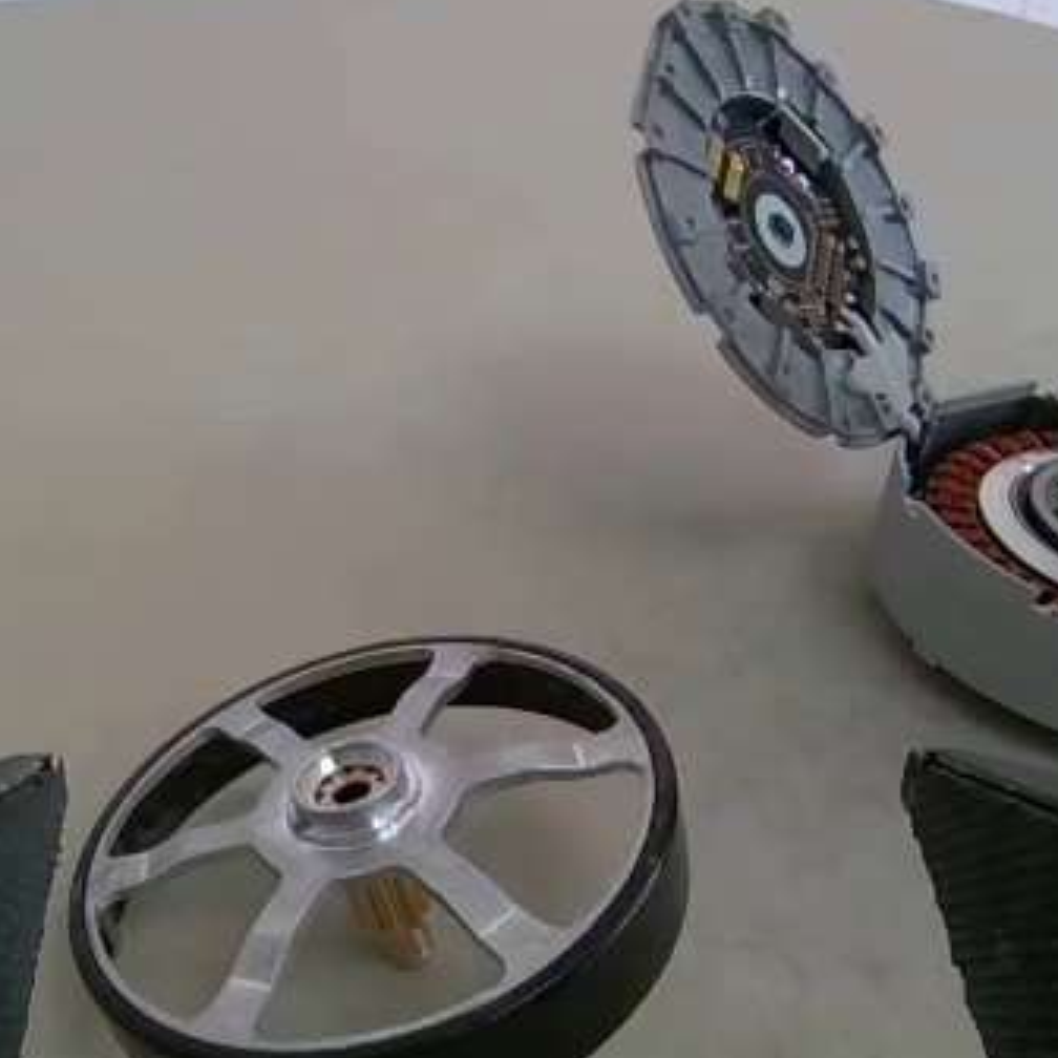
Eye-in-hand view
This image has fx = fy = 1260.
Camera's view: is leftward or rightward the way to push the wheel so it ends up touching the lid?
rightward
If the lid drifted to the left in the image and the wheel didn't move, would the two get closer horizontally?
yes
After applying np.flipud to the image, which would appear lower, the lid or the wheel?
the lid
